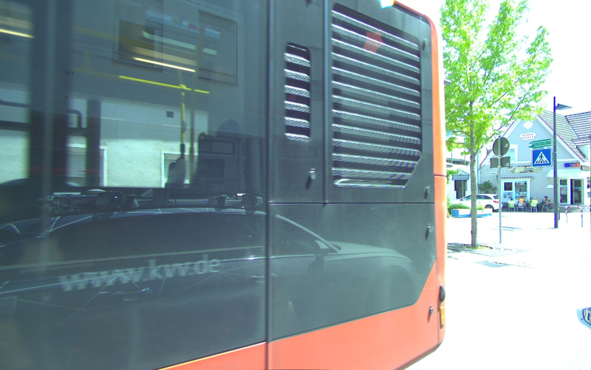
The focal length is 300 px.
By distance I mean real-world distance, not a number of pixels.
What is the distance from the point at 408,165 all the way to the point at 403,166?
0.20 ft

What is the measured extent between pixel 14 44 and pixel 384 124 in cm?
190

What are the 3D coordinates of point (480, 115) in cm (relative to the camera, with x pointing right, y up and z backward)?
(534, 200, -883)

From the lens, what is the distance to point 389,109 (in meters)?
2.12

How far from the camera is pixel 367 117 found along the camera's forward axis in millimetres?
1898

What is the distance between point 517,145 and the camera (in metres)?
28.3

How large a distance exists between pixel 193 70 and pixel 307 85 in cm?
65

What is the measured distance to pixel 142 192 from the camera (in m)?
1.28

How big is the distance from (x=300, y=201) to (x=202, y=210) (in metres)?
1.92

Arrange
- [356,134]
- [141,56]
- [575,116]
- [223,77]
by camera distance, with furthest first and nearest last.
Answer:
[575,116] → [356,134] → [223,77] → [141,56]

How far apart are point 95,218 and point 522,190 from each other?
33.9 m

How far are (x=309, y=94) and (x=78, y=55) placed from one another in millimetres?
1086

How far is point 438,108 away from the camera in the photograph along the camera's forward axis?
2.38 meters

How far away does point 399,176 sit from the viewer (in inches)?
85.9

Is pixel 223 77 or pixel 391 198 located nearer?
pixel 223 77

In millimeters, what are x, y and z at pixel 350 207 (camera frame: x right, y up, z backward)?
(312, -115, -1792)

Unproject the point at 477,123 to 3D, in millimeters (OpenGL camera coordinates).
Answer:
(5583, 1888, -9413)

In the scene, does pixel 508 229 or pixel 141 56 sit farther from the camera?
pixel 508 229

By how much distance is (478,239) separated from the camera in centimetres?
980

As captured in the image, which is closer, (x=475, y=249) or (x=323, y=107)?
(x=323, y=107)

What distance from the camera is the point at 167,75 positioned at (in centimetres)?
127

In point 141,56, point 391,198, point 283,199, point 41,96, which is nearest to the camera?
point 41,96

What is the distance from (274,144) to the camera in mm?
2026
